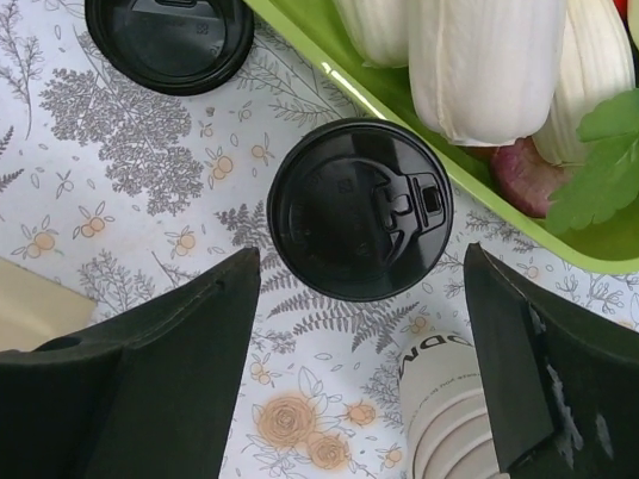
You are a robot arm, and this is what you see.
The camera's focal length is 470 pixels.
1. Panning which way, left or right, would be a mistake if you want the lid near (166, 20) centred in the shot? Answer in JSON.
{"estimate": "right"}
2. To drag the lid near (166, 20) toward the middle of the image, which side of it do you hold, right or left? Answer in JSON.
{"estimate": "right"}
